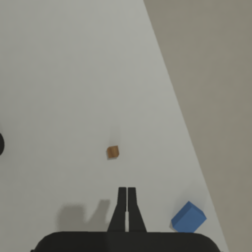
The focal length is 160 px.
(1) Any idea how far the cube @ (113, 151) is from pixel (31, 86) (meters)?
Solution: approximately 0.259 meters
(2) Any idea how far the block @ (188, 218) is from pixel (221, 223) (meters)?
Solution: approximately 0.910 meters
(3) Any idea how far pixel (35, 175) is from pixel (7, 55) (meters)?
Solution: approximately 0.312 meters
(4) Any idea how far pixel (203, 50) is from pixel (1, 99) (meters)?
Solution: approximately 0.992 meters
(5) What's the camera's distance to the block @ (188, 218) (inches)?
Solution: approximately 14.0 inches
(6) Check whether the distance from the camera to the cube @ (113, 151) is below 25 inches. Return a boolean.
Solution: true
